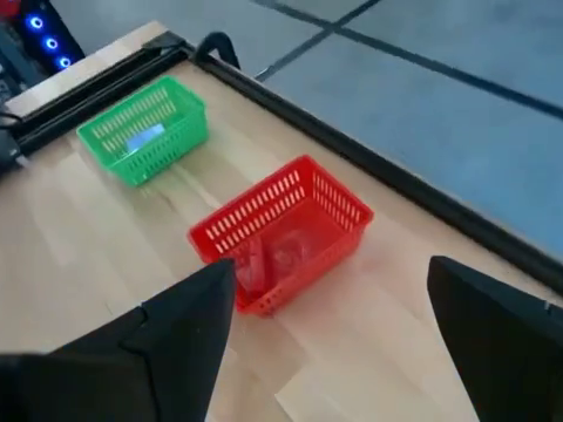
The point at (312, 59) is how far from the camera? 205.3cm
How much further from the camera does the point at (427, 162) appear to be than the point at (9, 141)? 89.7cm
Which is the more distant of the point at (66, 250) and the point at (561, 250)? the point at (561, 250)
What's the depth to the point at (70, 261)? 46.5cm
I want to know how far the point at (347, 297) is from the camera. 36.9cm
